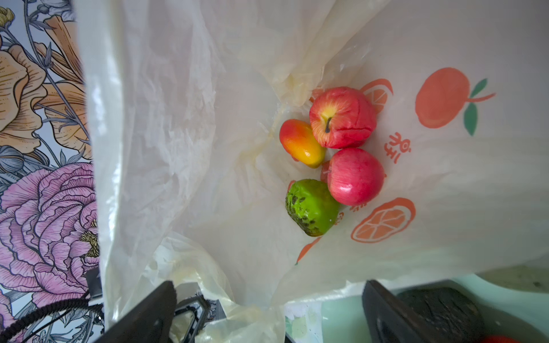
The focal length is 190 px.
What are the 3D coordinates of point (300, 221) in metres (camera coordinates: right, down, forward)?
(0.042, 0.049, 0.253)

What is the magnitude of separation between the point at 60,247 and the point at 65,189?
131 millimetres

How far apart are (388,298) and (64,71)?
673 millimetres

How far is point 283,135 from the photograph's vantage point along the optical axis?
0.288 m

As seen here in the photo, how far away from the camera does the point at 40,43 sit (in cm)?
40.5

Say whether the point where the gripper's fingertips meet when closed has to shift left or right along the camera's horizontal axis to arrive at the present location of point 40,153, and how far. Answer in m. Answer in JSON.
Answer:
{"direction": "left", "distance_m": 0.503}

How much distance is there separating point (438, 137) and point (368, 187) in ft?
0.252

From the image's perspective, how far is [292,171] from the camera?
1.111ft

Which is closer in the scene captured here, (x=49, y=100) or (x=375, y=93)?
(x=375, y=93)

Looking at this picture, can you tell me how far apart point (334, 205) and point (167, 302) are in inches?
8.30

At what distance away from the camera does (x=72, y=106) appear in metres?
0.445

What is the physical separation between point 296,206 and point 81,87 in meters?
0.565

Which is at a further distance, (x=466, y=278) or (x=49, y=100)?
(x=49, y=100)

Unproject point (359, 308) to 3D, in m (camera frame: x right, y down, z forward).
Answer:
(0.113, 0.148, 0.240)

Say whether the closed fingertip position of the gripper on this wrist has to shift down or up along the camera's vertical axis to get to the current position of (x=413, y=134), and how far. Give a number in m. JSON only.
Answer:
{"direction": "up", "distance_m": 0.097}

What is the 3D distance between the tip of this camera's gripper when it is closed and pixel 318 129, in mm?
179

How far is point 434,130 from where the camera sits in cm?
18.7

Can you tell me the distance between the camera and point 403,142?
8.20 inches

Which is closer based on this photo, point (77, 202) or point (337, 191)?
point (337, 191)

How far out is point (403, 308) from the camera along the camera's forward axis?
73 mm

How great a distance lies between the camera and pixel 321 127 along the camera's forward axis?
221 millimetres

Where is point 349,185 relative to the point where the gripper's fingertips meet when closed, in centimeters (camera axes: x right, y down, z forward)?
(8.7, -4.6, 11.0)

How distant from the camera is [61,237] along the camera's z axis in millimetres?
458

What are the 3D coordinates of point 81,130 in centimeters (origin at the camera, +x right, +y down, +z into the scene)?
(-44.6, -11.6, 45.9)

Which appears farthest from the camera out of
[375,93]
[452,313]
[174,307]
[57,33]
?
[57,33]

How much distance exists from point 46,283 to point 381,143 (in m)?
0.742

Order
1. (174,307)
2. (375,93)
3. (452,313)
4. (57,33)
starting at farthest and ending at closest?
1. (57,33)
2. (375,93)
3. (452,313)
4. (174,307)
